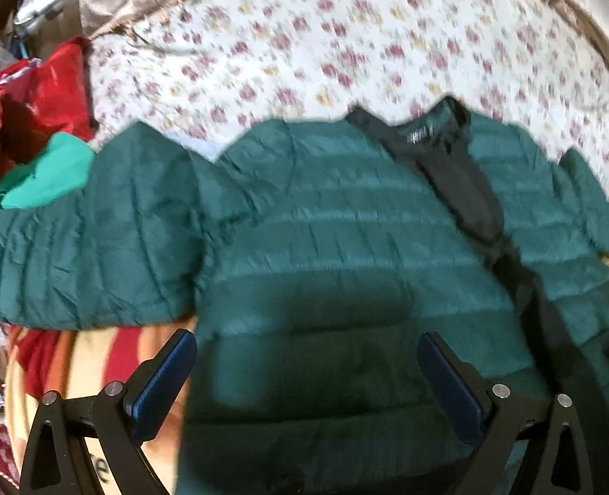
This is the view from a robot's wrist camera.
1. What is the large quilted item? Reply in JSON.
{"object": "jacket"}
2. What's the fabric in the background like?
White with a flower print
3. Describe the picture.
A green quilted jacket with a black collar is spread out in front of a robot gripper, with flowered fabric behind it.
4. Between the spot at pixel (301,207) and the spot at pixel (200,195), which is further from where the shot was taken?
The spot at pixel (301,207).
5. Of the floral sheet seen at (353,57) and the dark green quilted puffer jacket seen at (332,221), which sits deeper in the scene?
The floral sheet.
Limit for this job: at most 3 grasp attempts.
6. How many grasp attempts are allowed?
At most 3 grasp attempts are allowed.
